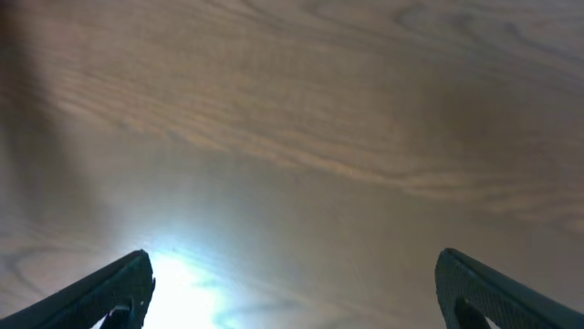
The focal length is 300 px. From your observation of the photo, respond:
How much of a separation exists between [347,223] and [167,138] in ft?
0.94

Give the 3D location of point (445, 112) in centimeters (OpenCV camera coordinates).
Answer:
(22.9, -7.3, 43.1)

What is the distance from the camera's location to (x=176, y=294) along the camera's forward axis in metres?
0.40

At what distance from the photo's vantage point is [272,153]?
0.43 m

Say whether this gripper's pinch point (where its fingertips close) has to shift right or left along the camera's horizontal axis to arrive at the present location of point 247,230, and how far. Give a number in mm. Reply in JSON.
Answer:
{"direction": "left", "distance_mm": 58}

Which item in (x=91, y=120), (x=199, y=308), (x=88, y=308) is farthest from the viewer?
(x=91, y=120)

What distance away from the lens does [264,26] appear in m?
0.45

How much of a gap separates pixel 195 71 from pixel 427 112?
34.8cm

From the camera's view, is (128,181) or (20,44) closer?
(128,181)

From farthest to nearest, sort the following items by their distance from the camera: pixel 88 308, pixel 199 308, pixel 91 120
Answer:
pixel 91 120 → pixel 199 308 → pixel 88 308

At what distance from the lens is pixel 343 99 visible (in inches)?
17.11

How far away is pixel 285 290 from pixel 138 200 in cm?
24.2

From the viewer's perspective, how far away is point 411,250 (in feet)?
1.34

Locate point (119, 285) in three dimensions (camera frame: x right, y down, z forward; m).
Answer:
(-0.045, 0.032, 0.077)

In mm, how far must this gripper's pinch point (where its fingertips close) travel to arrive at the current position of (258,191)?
328

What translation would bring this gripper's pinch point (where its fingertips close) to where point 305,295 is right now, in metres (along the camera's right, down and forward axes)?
(0.022, 0.145, 0.307)

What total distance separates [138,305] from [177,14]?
1.557 ft

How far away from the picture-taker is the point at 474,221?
0.41 metres

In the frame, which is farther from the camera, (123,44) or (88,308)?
(123,44)

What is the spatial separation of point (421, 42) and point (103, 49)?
48.3 centimetres

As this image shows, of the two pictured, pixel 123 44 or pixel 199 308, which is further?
pixel 123 44

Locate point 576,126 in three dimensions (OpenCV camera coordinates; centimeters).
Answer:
(41.6, -5.3, 42.6)

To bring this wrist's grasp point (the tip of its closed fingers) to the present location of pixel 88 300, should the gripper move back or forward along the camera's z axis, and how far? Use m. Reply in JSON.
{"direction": "back", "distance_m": 0.028}

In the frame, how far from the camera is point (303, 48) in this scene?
1.459 feet

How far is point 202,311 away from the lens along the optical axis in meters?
0.40

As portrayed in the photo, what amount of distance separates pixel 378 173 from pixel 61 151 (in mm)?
462

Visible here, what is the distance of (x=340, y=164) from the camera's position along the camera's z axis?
1.389 feet
